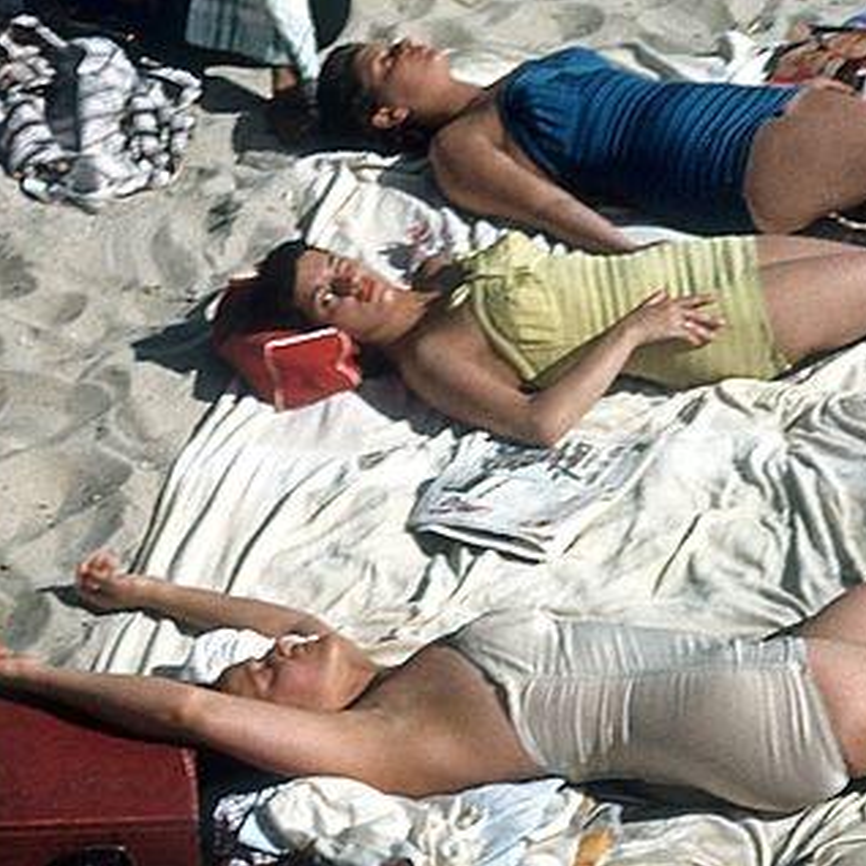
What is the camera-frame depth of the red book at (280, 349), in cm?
609.0
